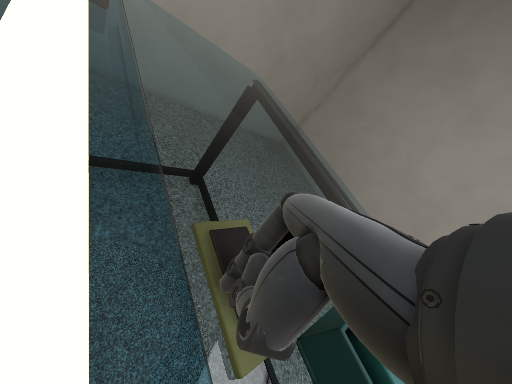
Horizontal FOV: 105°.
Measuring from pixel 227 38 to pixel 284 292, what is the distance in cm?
221.4

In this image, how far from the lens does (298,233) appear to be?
10.1 centimetres

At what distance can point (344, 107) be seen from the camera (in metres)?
2.655

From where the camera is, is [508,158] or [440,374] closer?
[440,374]

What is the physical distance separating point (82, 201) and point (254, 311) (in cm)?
9.5

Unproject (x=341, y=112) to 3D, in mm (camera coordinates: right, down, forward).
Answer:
(1173, -1090, 2680)

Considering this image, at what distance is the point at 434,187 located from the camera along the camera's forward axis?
1981 millimetres

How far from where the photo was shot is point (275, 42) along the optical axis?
1.955 meters

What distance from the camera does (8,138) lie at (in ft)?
0.287

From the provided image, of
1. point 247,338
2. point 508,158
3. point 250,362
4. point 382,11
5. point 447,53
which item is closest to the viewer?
point 247,338

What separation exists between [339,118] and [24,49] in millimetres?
3025

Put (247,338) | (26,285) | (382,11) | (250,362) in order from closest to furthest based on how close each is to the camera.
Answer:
(26,285) → (247,338) → (250,362) → (382,11)

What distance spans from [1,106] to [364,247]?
17.1 cm

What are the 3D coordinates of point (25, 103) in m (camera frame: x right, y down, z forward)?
(-0.120, -0.046, 0.102)

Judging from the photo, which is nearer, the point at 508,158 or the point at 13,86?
the point at 13,86

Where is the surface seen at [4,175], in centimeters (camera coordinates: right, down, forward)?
(-10.1, -0.7, 7.9)

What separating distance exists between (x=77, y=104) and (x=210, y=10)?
201.0 centimetres

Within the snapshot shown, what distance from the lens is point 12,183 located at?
0.258 ft

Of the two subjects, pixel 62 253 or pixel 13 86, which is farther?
pixel 13 86

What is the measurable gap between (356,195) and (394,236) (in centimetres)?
271.9

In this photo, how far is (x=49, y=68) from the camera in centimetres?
12.6

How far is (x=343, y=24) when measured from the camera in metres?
2.093

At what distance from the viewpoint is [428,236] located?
1.994 metres
